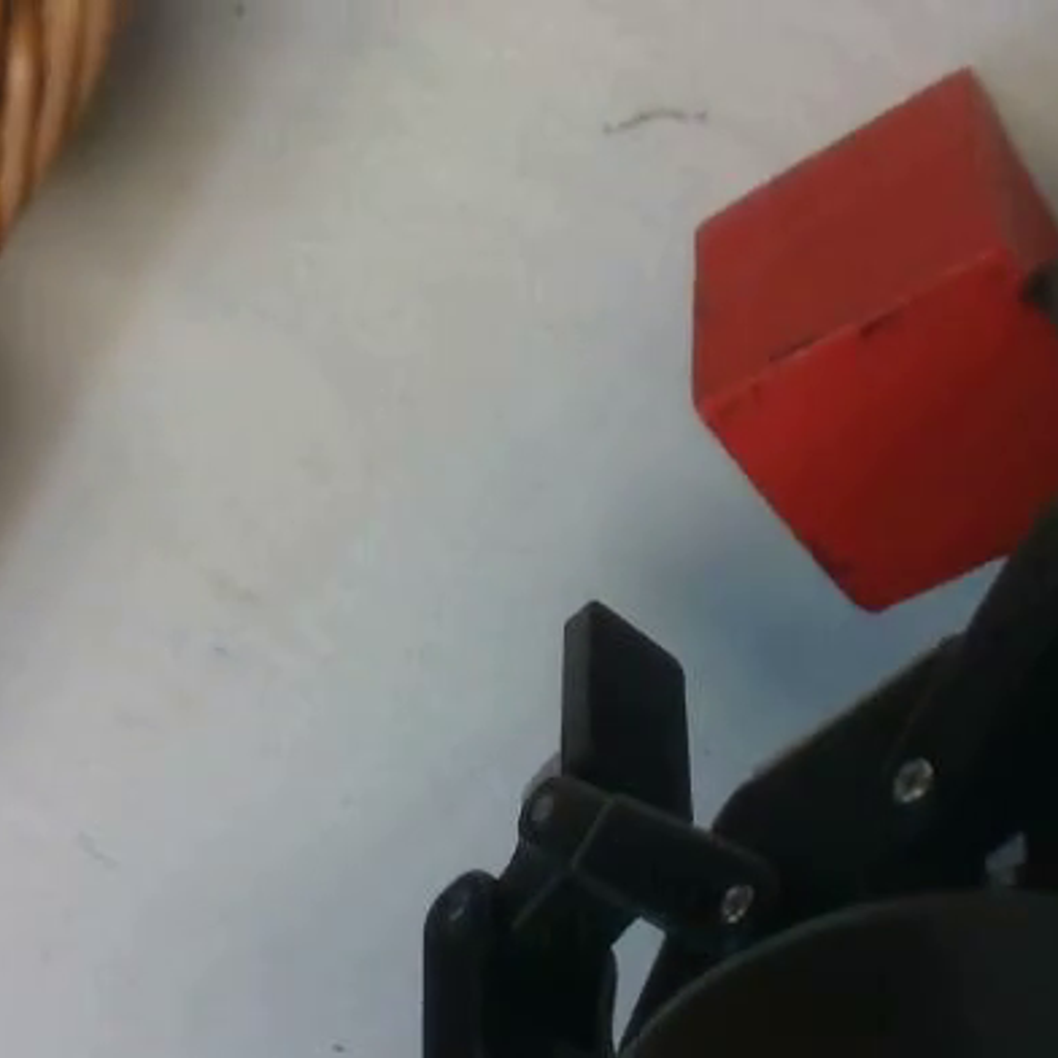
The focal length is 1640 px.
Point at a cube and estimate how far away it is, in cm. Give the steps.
Location: (897, 338)
Edges: (733, 457), (1027, 285)
Apparent size = √((1027 - 733)² + (457 - 285)²) = 341 px
Real size ≈ 4.6 cm
Distance from the camera = focal length · real size / apparent size = 1640 · 4.6 / 341 = 22.1 cm
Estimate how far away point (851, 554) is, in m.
0.245
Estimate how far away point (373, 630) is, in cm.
33.3
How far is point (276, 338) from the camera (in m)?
0.283
